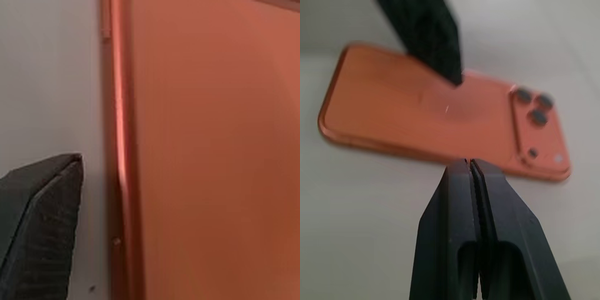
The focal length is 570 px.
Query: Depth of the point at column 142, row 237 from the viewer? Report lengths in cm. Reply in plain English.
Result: I'd say 10.2 centimeters.
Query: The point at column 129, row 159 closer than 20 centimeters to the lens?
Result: yes
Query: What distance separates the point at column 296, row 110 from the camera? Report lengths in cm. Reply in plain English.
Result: 13.1 centimeters, roughly.
